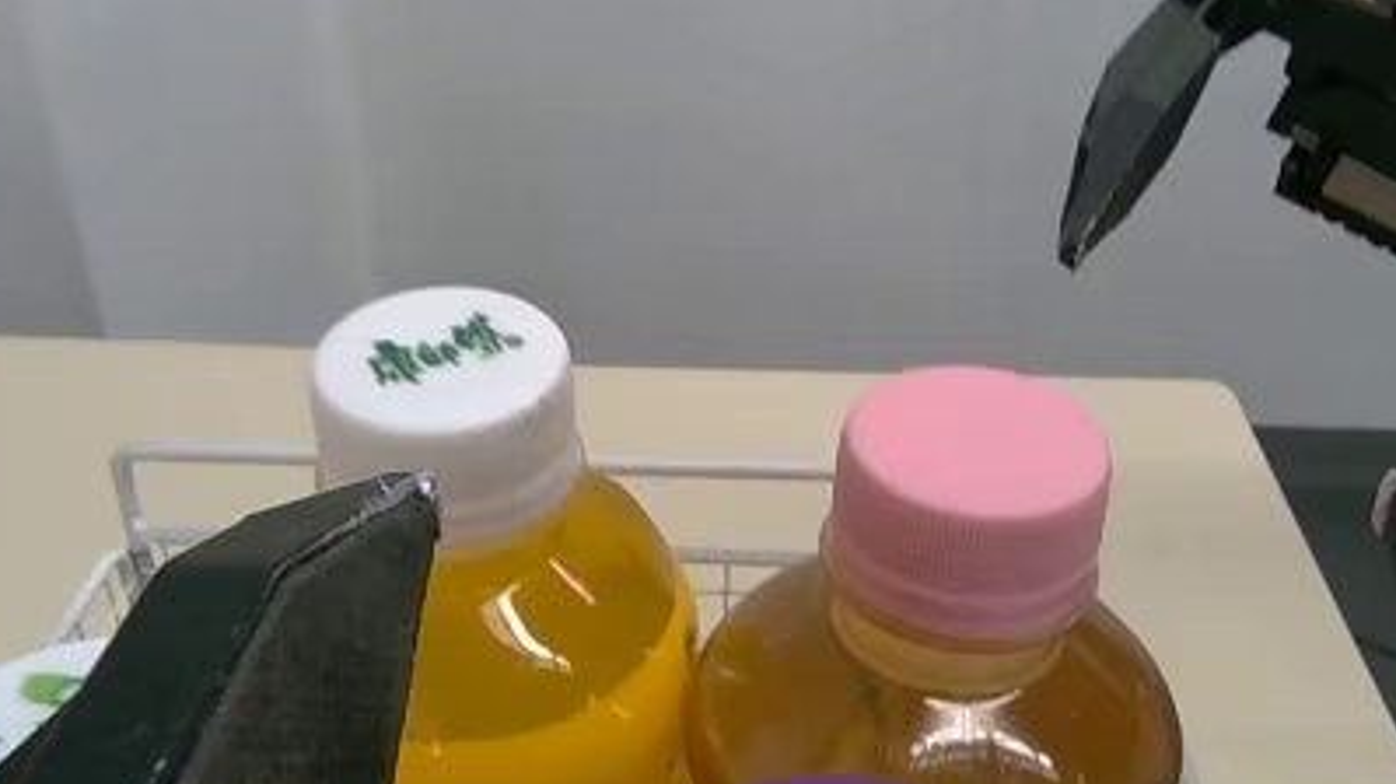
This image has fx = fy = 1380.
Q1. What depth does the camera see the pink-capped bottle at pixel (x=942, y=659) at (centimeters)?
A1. About 15.7 centimeters

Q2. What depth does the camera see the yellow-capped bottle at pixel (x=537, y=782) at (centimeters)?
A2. About 16.7 centimeters

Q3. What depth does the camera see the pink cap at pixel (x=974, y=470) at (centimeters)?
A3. About 15.2 centimeters

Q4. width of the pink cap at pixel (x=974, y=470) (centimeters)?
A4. About 3.0 centimeters

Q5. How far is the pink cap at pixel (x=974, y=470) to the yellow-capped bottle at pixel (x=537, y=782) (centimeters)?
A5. About 6.6 centimeters

